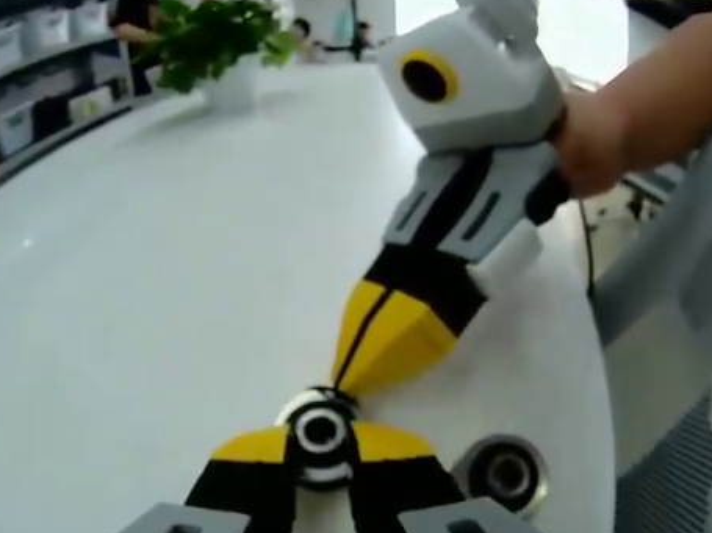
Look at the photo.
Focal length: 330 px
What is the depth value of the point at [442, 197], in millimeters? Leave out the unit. 153
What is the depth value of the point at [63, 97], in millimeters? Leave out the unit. 1298
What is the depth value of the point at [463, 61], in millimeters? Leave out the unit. 110
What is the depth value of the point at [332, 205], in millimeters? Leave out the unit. 298
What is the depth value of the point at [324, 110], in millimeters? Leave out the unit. 600
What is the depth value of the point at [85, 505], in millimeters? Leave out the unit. 87
